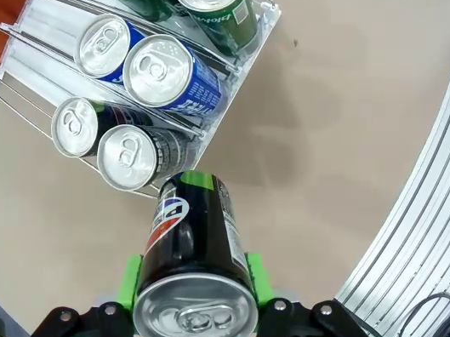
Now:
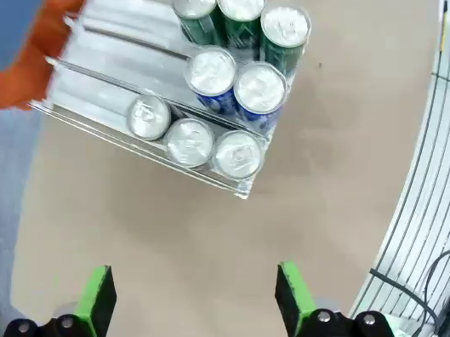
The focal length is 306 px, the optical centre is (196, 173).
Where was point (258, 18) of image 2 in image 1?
out of view
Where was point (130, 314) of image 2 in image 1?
[59, 298]
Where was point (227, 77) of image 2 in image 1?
[120, 54]
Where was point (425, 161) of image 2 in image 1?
[431, 184]
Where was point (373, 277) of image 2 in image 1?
hidden
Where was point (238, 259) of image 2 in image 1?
hidden
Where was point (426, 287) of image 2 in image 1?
[402, 330]
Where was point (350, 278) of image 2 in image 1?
hidden
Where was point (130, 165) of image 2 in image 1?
hidden
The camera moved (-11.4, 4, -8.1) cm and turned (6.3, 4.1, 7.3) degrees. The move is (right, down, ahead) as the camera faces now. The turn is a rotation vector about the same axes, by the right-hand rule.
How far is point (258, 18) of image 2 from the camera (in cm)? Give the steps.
Match in image 1: out of view, so can't triangulate
Depth by eye ≈ 28.6 cm
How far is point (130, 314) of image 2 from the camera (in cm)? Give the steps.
Match in image 1: (59, 298)
Lens distortion: too large to triangulate
Depth by eye ≈ 48.2 cm
